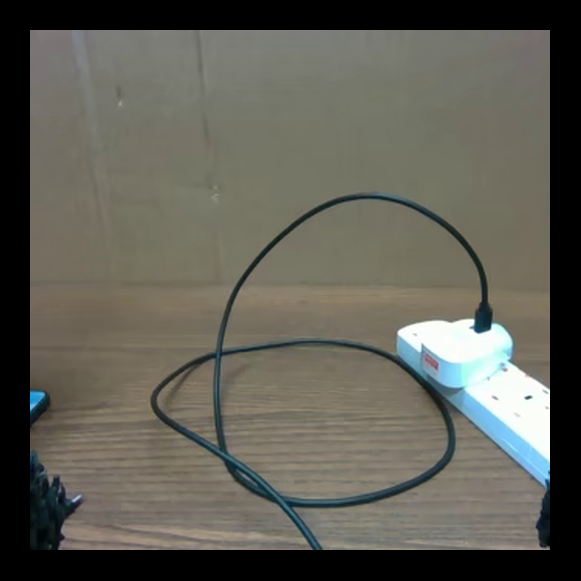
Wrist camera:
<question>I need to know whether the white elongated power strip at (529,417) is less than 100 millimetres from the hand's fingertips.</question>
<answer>no</answer>
